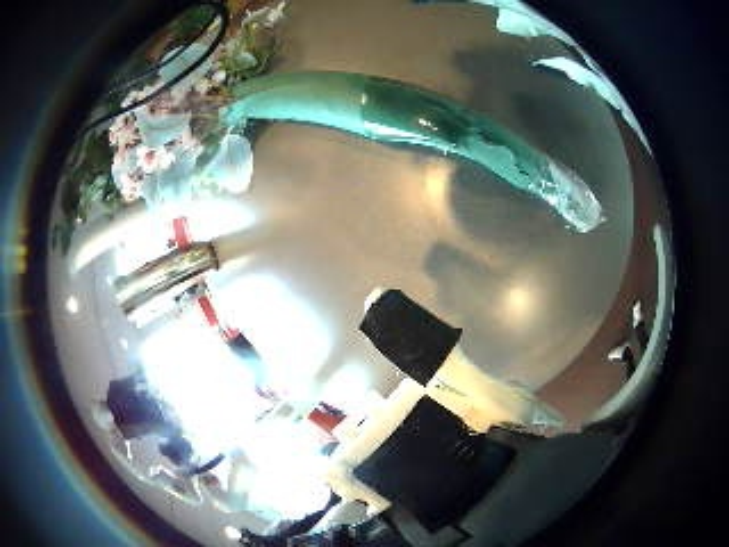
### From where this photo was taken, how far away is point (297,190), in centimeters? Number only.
14

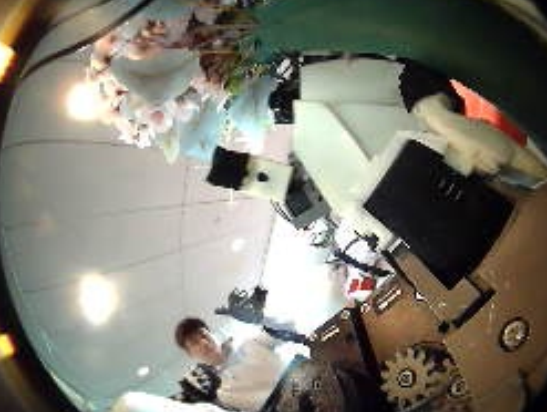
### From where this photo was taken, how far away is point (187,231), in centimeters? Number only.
205

